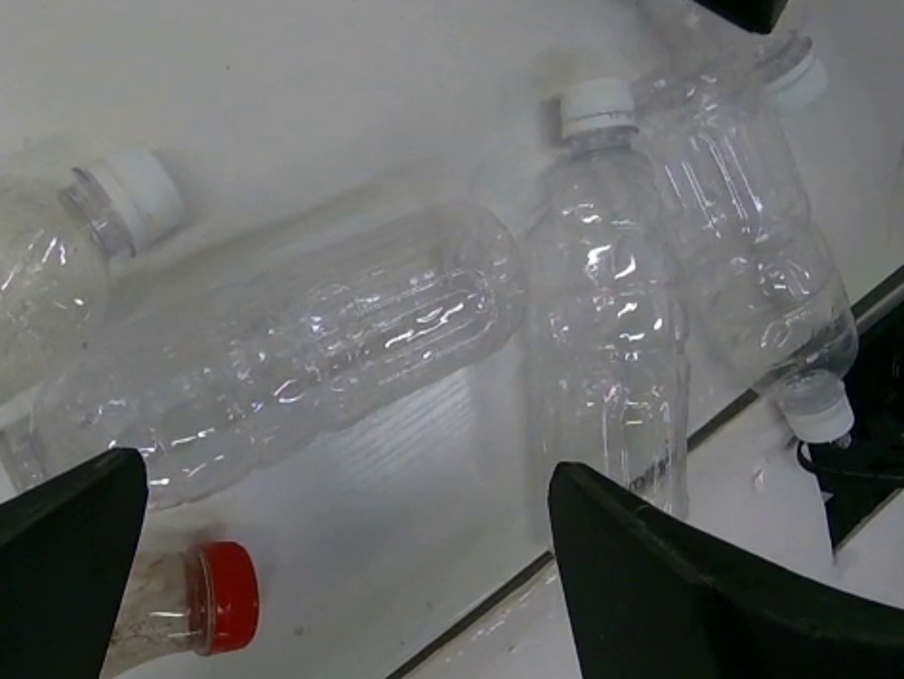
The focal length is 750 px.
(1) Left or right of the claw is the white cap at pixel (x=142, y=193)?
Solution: left
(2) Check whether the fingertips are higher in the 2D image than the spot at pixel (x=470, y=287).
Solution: no
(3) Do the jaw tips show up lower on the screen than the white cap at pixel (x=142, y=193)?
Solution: yes
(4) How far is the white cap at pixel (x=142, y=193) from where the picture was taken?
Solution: 0.237 m
